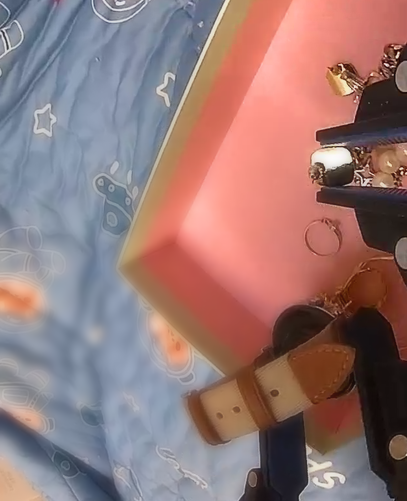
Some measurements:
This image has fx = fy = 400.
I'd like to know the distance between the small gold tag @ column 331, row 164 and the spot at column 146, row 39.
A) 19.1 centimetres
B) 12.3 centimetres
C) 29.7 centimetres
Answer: A)
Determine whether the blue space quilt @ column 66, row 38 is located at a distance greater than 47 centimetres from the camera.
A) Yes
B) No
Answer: B)
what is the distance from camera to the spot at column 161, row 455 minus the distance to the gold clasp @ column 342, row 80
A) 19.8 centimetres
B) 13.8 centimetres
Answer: A)
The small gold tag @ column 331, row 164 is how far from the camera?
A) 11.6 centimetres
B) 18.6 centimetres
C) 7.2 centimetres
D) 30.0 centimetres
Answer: A)
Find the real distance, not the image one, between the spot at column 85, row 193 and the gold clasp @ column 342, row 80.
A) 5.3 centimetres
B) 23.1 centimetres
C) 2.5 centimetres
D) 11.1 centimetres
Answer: B)
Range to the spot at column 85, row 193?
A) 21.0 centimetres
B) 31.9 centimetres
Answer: B)
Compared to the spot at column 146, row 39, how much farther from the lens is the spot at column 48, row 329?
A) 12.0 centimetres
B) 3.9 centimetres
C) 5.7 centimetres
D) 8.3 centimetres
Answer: A)
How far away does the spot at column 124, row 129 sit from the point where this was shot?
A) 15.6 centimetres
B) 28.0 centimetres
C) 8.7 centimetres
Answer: B)
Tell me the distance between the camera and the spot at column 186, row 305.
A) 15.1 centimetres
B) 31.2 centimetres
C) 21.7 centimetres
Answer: C)
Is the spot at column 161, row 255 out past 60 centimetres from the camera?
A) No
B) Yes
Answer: A)
